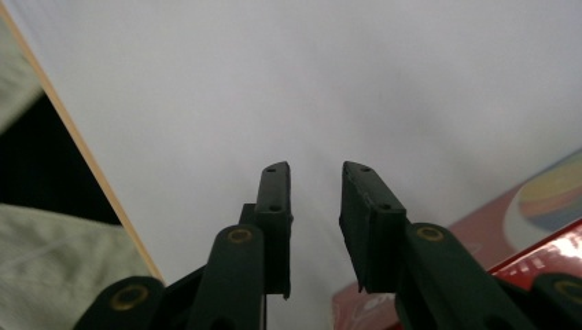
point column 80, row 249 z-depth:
17.9 centimeters
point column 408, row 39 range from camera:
14.7 centimeters
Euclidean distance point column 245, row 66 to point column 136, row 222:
9.9 centimeters
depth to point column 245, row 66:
15.4 centimeters
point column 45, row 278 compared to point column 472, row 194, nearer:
point column 472, row 194
